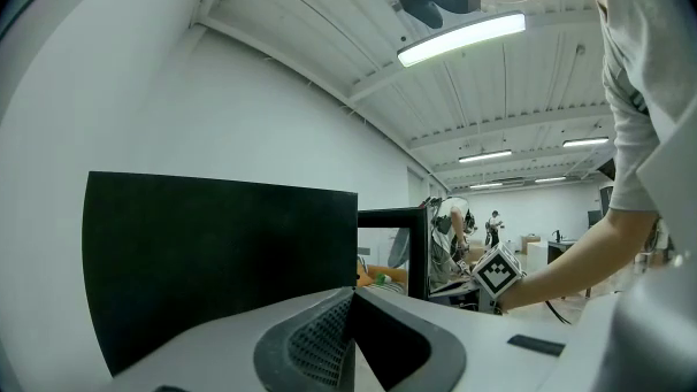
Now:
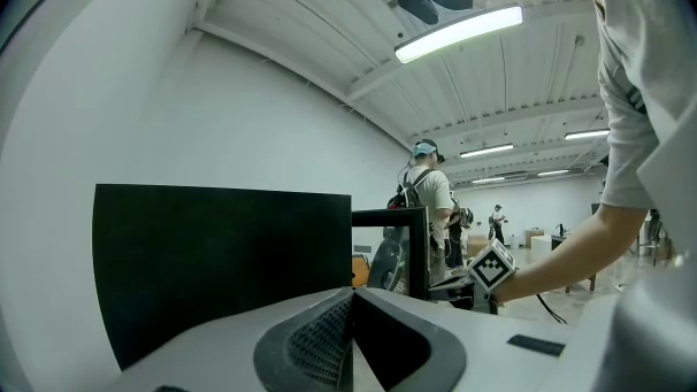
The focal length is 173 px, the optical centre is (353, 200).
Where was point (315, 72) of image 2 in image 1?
[317, 73]
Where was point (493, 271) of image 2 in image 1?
[500, 276]
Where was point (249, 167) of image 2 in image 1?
[247, 165]
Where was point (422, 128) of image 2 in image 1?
[422, 132]
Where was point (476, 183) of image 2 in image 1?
[474, 188]
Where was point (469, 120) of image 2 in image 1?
[469, 125]
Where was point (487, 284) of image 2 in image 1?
[493, 290]
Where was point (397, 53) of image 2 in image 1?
[399, 56]
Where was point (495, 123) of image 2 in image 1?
[494, 129]
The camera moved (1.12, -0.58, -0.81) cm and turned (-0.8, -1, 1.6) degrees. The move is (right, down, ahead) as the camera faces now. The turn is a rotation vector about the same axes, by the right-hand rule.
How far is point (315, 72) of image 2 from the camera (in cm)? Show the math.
In image 1: (317, 73)
Lens distortion: too large to triangulate
Depth: about 174.7 cm
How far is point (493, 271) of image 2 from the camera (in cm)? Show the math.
In image 1: (500, 276)
Lens distortion: too large to triangulate
Depth: about 25.4 cm
